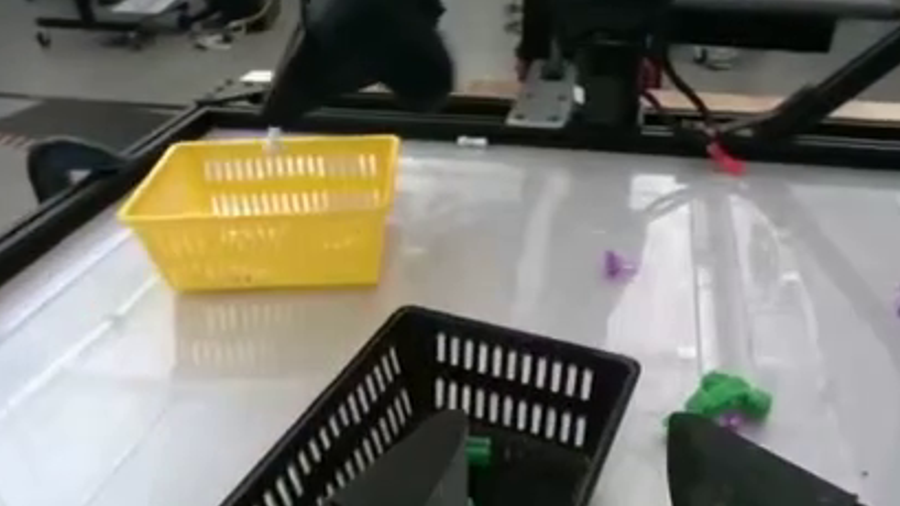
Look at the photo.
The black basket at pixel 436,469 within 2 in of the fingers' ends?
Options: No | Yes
Yes

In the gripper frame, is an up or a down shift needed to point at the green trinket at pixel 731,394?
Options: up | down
down

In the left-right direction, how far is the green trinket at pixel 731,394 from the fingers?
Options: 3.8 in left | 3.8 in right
3.8 in right

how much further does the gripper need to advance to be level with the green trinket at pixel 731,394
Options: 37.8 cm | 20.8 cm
20.8 cm

